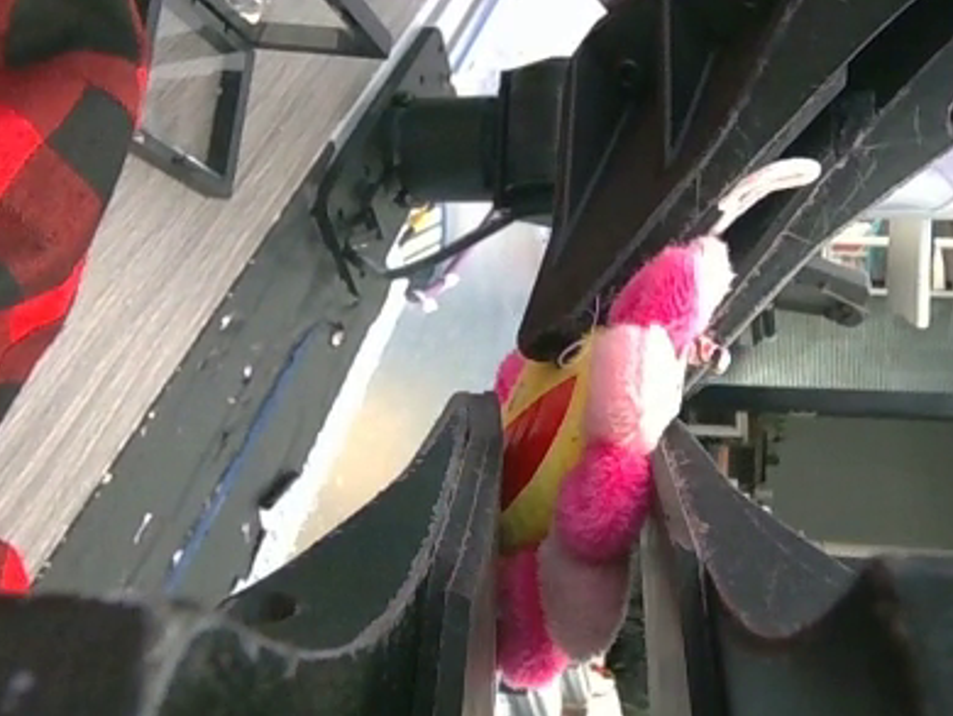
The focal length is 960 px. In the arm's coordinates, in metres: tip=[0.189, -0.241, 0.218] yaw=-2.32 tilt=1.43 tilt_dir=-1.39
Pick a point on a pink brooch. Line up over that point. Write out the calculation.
Pink brooch: at (629, 362)
Where the gripper would land: left of the image
Error right in the image ≈ -0.021 m, ignoring height (the point only appears right of the landing spot because of the viewpoint)
Error up in the image ≈ 0.008 m
Image right, in the arm's axes = (cos(yaw), sin(yaw)) = (cos(-2.32), sin(-2.32)) = (-0.681, -0.732)
Image up, in the arm's axes = (-sin(yaw), cos(yaw)) = (0.732, -0.681)
Move = error right * image right + error up * image up = -0.021 * (-0.681, -0.732) + 0.008 * (0.732, -0.681) = (0.020, 0.010) m
Goal = tip + move = (0.189, -0.241) + (0.020, 0.010) = (0.209, -0.231) m
Length of the move = sqrt(0.020^2 + 0.010^2) = 0.022 m
Lined up already (within 0.02 m)? 0.022 >= 0.02, so no
